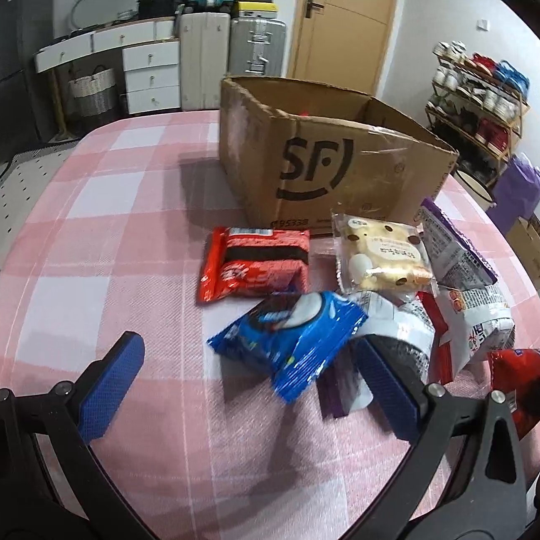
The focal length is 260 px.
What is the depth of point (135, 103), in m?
1.850
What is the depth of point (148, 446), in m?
0.129
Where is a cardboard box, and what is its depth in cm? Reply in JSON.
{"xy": [304, 150], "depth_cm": 17.9}
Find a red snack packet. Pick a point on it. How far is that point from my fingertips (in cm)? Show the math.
Where the fingertips would meet: pixel (250, 327), depth ~ 13.1 cm
Red snack packet: pixel (246, 261), depth ~ 20.2 cm
Forward = object depth - fingertip depth = 20.2 - 13.1 = 7.1 cm
Right of the fingertips ~ -0.3 cm
Down from the fingertips ~ -3.4 cm
Distance = sqrt(forward**2 + right**2 + down**2) = sqrt(7.1**2 + (-0.3)**2 + (-3.4)**2) = 7.9 cm
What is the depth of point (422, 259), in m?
0.195
